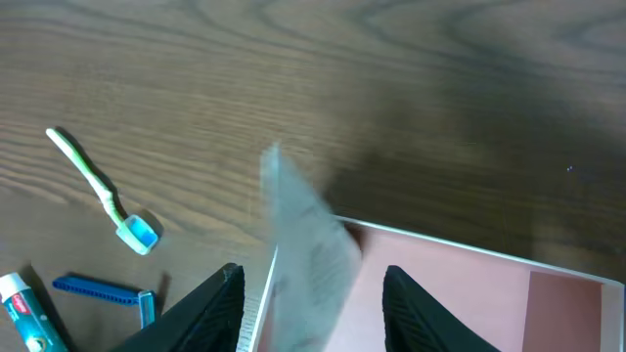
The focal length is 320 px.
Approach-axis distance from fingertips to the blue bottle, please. 5.2 in
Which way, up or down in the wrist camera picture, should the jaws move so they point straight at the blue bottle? down
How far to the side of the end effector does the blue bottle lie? left: 10.0 in
